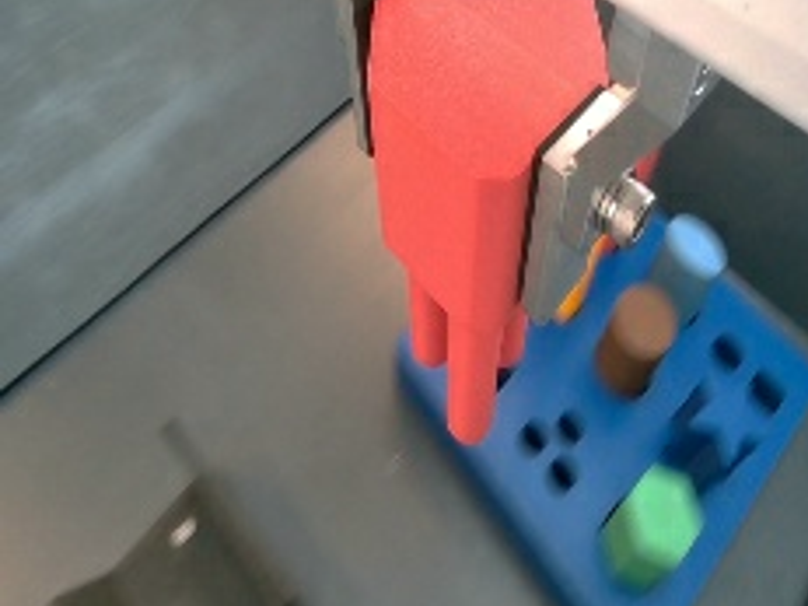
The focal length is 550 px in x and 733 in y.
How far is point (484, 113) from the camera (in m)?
0.11
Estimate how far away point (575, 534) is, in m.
0.35
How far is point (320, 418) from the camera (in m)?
0.43
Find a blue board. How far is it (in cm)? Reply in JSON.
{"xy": [561, 453], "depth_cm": 37.1}
